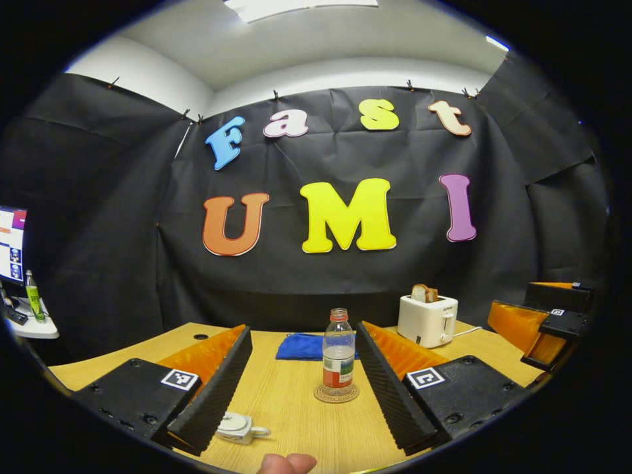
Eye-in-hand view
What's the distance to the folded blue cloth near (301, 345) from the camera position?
52.8 cm
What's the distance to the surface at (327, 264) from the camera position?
71.0 cm
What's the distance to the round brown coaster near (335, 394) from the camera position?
29.0 cm
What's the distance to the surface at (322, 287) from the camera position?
69.0 cm
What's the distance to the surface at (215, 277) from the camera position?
72.6 cm
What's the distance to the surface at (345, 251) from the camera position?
71.4 cm
